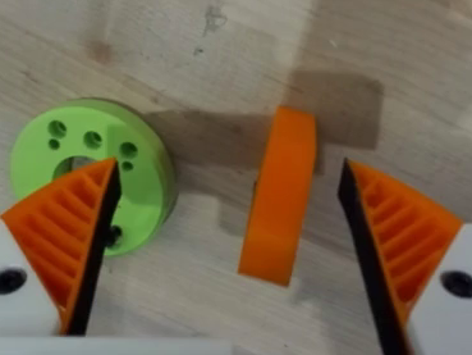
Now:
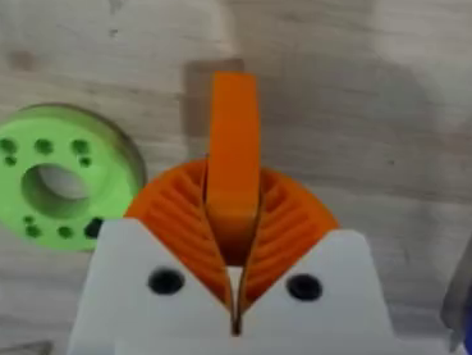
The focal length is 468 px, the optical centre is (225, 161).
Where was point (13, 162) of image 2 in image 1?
[57, 146]
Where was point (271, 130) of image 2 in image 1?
[317, 189]
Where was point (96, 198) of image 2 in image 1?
[124, 206]
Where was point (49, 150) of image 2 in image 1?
[96, 145]
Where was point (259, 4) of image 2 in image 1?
[344, 65]
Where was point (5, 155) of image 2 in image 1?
[51, 137]
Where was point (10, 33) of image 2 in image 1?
[100, 24]
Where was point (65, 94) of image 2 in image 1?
[130, 96]
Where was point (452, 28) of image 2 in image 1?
out of view
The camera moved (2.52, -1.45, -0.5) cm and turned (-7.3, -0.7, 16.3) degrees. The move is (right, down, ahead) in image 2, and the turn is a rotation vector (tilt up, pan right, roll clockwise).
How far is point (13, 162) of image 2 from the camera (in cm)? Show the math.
In image 1: (57, 146)
Lens distortion: small
Corrected for the turn = (57, 146) rotated by (7.3, 0.7, -16.3) degrees = (57, 134)
Disparity in x = 57 − 13 = 44 px
Pixels from centre = 57 − 225 = -168 px
Depth = (focal length × move right − pixels from centre × move ahead) / disparity = (468 × 2.52 − (-168) × (-0.5)) / 44 = (1179.36 − 84) / 44 = 1095.36 / 44 = 24.9 cm
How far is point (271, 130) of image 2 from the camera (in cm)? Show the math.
In image 1: (317, 189)
Lens distortion: small
Corrected for the turn = (317, 189) rotated by (7.3, 0.7, -16.3) degrees = (319, 102)
Disparity in x = 319 − 271 = 48 px
Pixels from centre = 319 − 225 = 94 px
Depth = (focal length × move right − pixels from centre × move ahead) / disparity = (468 × 2.52 − 94 × (-0.5)) / 48 = (1179.36 − (-47)) / 48 = 1226.36 / 48 = 25.5 cm
